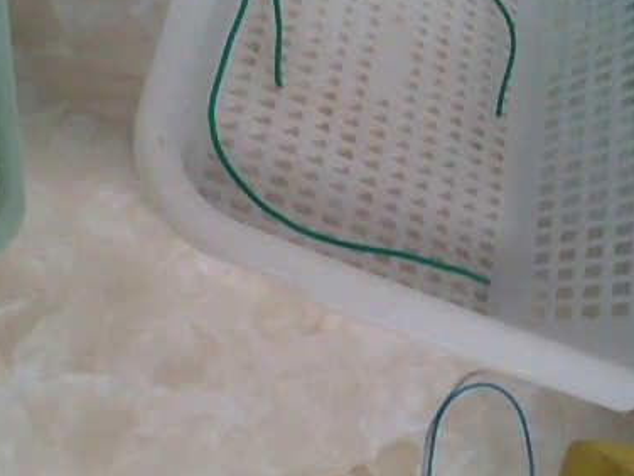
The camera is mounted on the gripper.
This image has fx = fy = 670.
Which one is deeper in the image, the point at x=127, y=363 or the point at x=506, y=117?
point at x=506, y=117
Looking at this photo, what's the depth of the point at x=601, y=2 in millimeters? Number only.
407
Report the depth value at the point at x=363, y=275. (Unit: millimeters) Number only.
216
